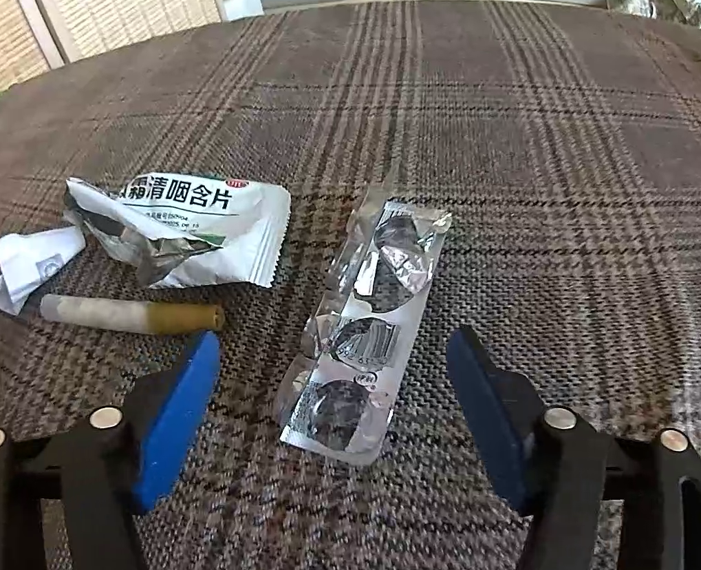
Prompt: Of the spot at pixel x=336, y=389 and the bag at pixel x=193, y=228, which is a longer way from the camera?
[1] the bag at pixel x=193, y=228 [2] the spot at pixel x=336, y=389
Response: 1

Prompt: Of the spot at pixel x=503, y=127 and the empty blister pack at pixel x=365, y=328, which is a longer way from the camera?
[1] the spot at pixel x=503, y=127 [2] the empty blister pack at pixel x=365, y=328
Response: 1

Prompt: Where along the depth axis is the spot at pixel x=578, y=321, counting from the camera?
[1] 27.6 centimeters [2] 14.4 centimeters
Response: 2

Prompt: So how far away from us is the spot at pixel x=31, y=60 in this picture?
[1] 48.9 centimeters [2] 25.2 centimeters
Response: 1

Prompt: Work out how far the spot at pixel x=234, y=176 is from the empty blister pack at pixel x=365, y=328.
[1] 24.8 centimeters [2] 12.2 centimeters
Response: 2

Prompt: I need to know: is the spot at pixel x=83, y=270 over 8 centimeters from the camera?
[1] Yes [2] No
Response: 1

